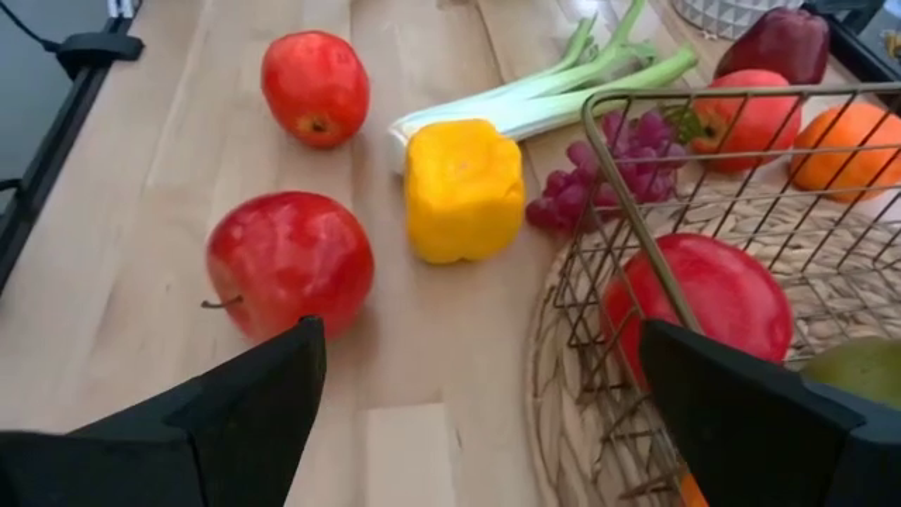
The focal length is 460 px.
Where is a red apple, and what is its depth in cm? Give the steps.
Pixel: (289, 252)
Opposite edges: (209, 269), (373, 262)
Apparent size = √((373 - 209)² + (269 - 262)²) = 164 px
True size ≈ 7.7 cm
Depth = focal length · true size / apparent size = 460 · 7.7 / 164 = 21.6 cm
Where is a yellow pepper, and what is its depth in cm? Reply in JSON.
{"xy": [465, 188], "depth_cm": 23.9}
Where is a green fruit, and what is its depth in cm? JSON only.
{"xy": [859, 366], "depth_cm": 20.6}
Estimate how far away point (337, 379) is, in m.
0.24
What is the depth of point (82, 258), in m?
0.27
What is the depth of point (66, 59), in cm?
37.2
